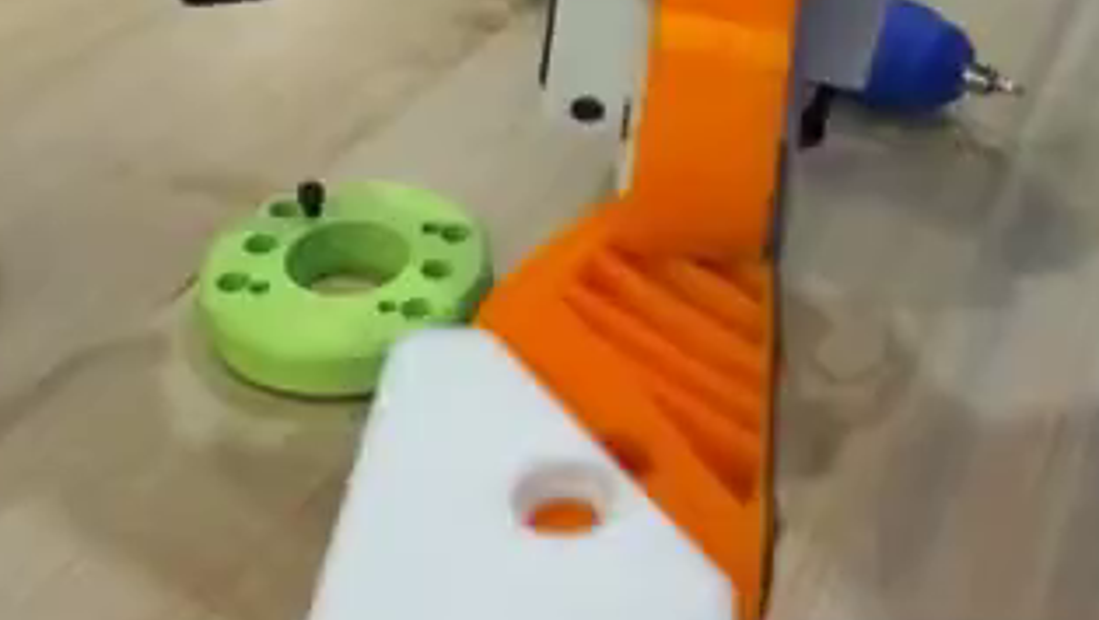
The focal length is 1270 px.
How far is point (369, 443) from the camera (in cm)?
13.8
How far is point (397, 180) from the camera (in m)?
0.47
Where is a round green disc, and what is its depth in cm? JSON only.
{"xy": [341, 274], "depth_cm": 42.0}
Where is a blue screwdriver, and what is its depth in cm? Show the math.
Pixel: (908, 61)
Edges: (923, 114), (964, 32)
Apparent span = √((964 − 923)² + (114 − 32)²) = 92 px
True span ≈ 3.5 cm
Distance from the camera = focal length × true span / apparent span = 1270 × 3.5 / 92 = 48.3 cm
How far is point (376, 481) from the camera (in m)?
0.13
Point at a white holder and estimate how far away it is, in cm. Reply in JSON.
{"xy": [488, 593], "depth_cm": 12.1}
